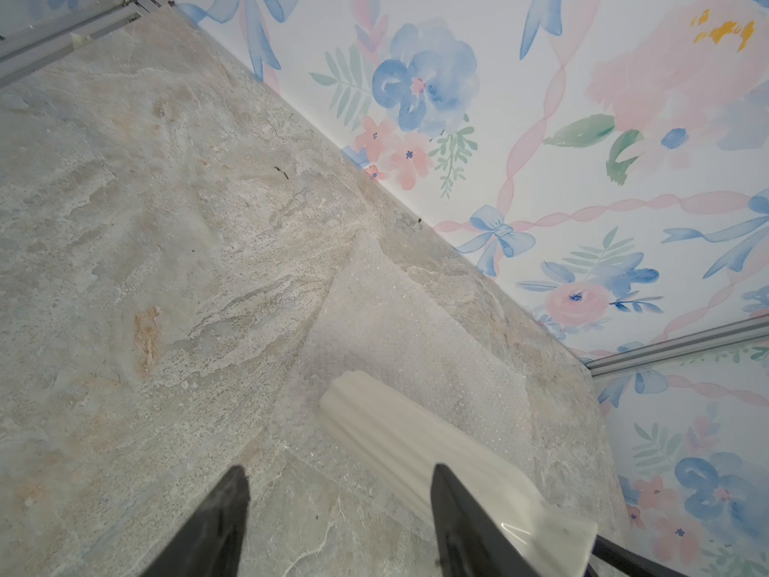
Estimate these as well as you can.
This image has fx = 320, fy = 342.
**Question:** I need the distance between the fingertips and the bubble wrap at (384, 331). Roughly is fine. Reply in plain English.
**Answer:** The bubble wrap at (384, 331) is 34cm away.

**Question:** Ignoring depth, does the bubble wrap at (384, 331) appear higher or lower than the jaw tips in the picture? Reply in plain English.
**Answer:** In the picture, the bubble wrap at (384, 331) appears higher than the jaw tips.

